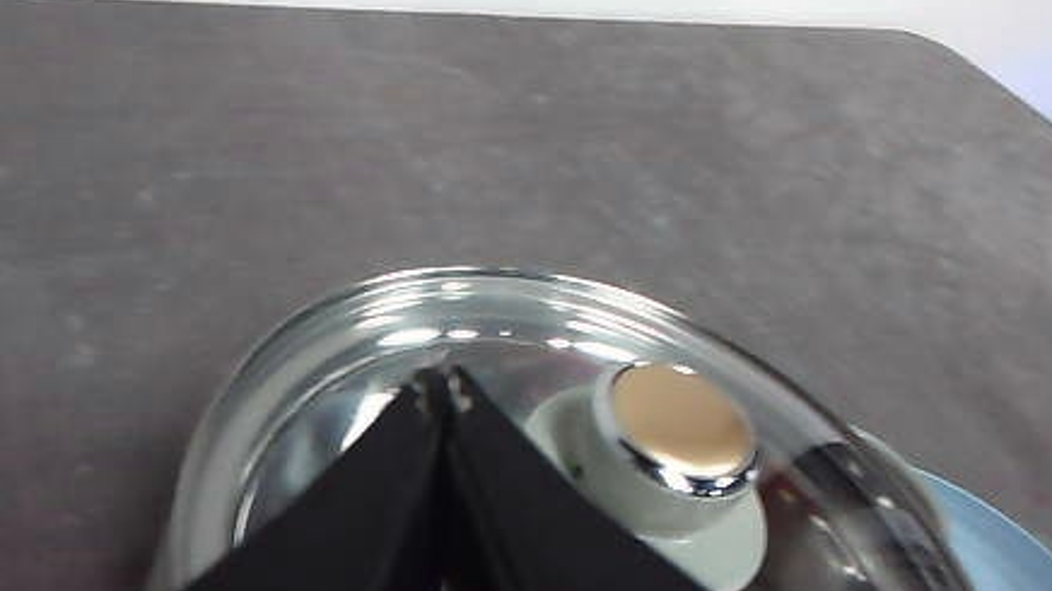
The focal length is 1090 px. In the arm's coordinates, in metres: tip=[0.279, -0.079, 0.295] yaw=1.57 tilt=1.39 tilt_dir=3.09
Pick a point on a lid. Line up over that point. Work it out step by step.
Lid: pixel (720, 464)
Spot straight below the gripper: below the image
Gap right in the image ≈ 0.091 m
Gap up in the image ≈ 0.093 m
Image right, in the arm's axes = (cos(yaw), sin(yaw)) = (cos(1.57), sin(1.57)) = (0.001, 1.000)
Image up, in the arm's axes = (-sin(yaw), cos(yaw)) = (-1.000, 0.001)
Move = gap right × image right + gap up × image up = 0.091 × (0.001, 1.000) + 0.093 × (-1.000, 0.001) = (-0.093, 0.091) m
Target = tip + move = (0.279, -0.079) + (-0.093, 0.091) = (0.186, 0.012) m
Distance to move = √((-0.093)² + 0.091²) = 0.130 m
Lined up already (within 0.02 m)? 0.130 ≥ 0.02, so no
